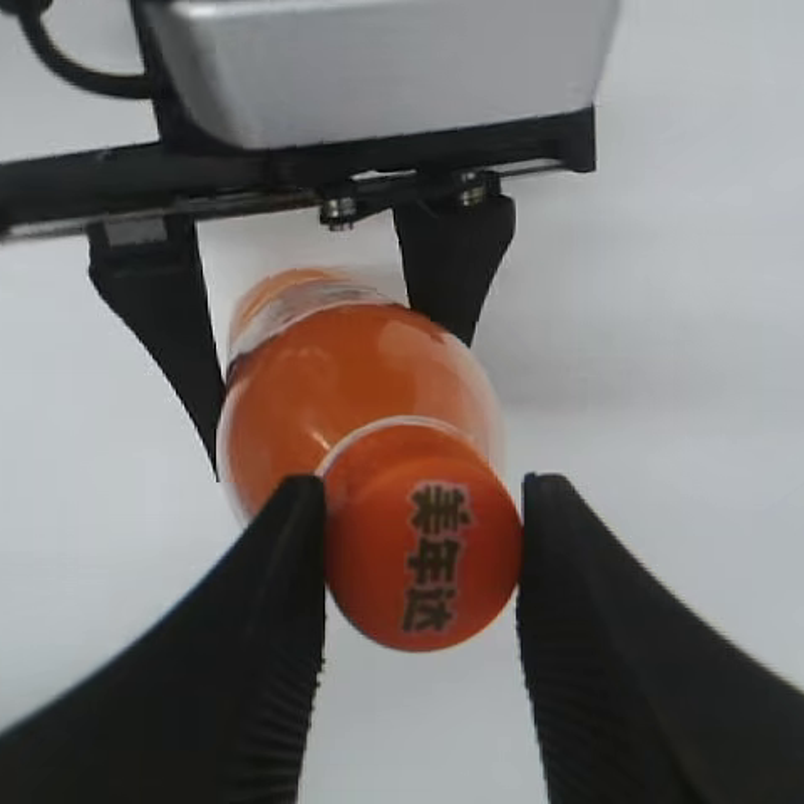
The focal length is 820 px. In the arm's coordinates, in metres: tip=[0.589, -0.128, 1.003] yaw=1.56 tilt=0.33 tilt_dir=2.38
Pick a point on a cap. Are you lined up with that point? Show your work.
Cap: pixel (424, 536)
Going straight down, the gripper lands at: (426, 543)
Gap right in the picture: about -0.002 m
Gap up in the picture: about 0.004 m
Picture right, in the arm's axes = (cos(yaw), sin(yaw)) = (cos(1.56), sin(1.56)) = (0.011, 1.000)
Picture up, in the arm's axes = (-sin(yaw), cos(yaw)) = (-1.000, 0.011)
Move = gap right * picture right + gap up * picture up = -0.002 * (0.011, 1.000) + 0.004 * (-1.000, 0.011) = (-0.004, -0.002) m
Target = tip + move = (0.589, -0.128) + (-0.004, -0.002) = (0.585, -0.130) m
Length of the move = sqrt((-0.004)^2 + (-0.002)^2) = 0.004 m
Lined up (within 0.02 m)? 0.004 < 0.02, so yes
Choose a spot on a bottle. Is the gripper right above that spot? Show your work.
Bottle: pixel (350, 389)
Going straight down, the gripper lands at: (426, 543)
Gap right in the picture: about -0.005 m
Gap up in the picture: about 0.016 m
Picture right, in the arm's axes = (cos(yaw), sin(yaw)) = (cos(1.56), sin(1.56)) = (0.011, 1.000)
Picture up, in the arm's axes = (-sin(yaw), cos(yaw)) = (-1.000, 0.011)
Move = gap right * picture right + gap up * picture up = -0.005 * (0.011, 1.000) + 0.016 * (-1.000, 0.011) = (-0.016, -0.005) m
Target = tip + move = (0.589, -0.128) + (-0.016, -0.005) = (0.573, -0.133) m
Length of the move = sqrt((-0.016)^2 + (-0.005)^2) = 0.017 m
Lined up (within 0.02 m)? 0.017 < 0.02, so yes
